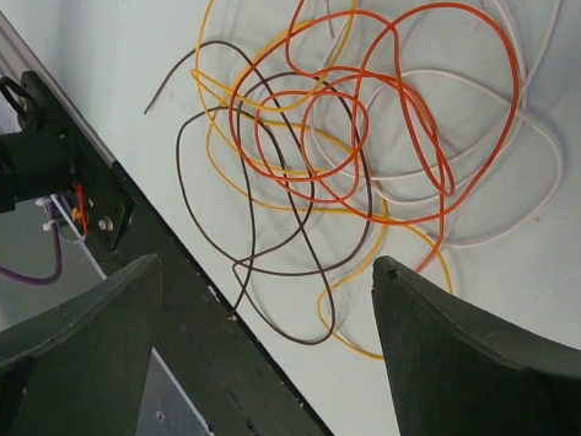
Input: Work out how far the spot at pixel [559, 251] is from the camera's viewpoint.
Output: The camera is 20.6 centimetres from the spot at pixel [559, 251].
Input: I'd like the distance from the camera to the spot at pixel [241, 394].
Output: I'd say 37.8 centimetres.
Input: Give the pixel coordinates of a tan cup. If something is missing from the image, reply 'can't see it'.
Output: can't see it
